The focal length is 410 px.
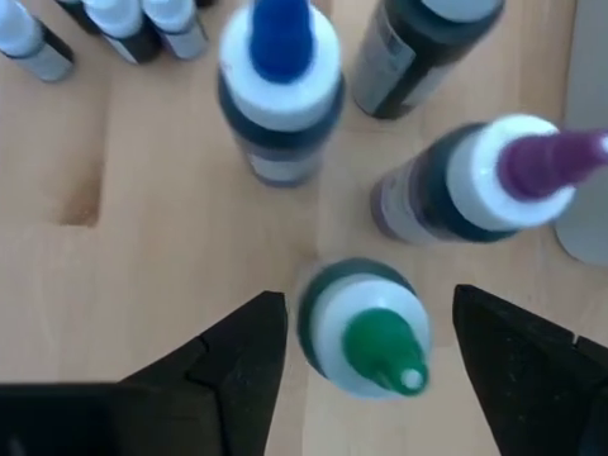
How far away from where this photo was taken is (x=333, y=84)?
0.10m

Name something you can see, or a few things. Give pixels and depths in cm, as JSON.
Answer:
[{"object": "green-tipped food colouring bottle", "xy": [366, 332], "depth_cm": 8.2}]

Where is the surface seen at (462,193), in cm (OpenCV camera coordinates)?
(3.9, -0.9, 9.9)

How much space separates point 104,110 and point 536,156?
0.561 ft

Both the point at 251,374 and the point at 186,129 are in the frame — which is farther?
the point at 186,129

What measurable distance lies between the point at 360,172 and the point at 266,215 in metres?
0.05

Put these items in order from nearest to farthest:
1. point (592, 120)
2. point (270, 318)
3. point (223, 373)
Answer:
point (223, 373) → point (270, 318) → point (592, 120)

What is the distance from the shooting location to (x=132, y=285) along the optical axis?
18.1 cm

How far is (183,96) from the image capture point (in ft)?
0.60

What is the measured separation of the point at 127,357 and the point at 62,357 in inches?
1.03

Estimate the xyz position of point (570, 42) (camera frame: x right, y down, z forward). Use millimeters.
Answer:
(131, -91, 193)

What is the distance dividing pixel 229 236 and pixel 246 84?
100 millimetres

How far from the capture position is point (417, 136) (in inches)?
7.41

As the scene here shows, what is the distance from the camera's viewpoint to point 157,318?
18.1 cm

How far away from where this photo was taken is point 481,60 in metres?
0.19

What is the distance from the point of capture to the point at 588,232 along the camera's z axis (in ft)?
0.56

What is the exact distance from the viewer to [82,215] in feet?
0.59

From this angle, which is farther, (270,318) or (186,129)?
(186,129)
